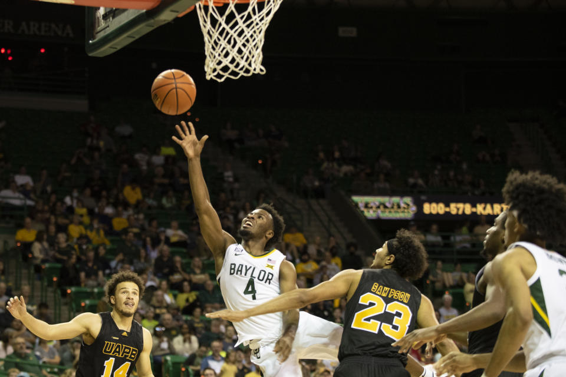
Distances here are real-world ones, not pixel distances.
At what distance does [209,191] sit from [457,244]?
6078mm

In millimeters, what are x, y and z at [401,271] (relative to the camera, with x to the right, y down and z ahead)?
(831, 587, 5148)

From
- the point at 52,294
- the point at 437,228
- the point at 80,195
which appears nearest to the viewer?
the point at 52,294

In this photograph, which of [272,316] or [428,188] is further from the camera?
[428,188]

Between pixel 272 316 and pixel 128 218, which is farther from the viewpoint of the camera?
pixel 128 218

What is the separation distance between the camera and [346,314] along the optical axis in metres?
4.96

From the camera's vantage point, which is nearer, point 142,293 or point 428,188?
point 142,293

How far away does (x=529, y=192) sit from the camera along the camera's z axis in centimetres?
386

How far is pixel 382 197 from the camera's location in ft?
61.1

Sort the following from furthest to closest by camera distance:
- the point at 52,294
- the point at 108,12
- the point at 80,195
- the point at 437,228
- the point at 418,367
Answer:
the point at 437,228, the point at 80,195, the point at 52,294, the point at 108,12, the point at 418,367

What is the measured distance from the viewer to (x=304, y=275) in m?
14.2

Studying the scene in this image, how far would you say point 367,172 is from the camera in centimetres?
1988

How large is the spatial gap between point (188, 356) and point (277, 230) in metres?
5.04

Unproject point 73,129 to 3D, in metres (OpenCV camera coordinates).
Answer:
(-5.43, -1.52, 18.98)

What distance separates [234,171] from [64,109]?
16.6 feet

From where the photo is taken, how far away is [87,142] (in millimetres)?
17906

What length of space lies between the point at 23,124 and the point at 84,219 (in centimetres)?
536

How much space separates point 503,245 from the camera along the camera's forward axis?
485cm

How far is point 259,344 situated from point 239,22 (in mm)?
3913

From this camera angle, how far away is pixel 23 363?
961 cm

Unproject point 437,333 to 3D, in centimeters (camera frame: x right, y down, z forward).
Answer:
(90, 84, 425)

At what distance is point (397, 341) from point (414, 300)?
31.4 inches

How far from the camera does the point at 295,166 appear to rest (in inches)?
803
